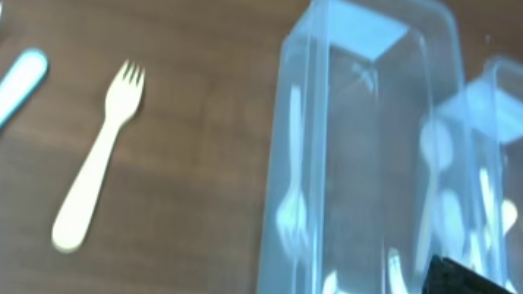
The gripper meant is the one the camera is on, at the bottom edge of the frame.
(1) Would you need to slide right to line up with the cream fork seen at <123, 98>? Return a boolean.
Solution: False
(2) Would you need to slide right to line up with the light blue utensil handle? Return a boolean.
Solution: False
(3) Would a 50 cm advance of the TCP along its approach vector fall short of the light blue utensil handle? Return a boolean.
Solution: False
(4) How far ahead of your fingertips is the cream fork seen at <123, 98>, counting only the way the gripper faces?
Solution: Approx. 28.5 cm.
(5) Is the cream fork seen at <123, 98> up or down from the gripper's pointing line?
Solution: Down.
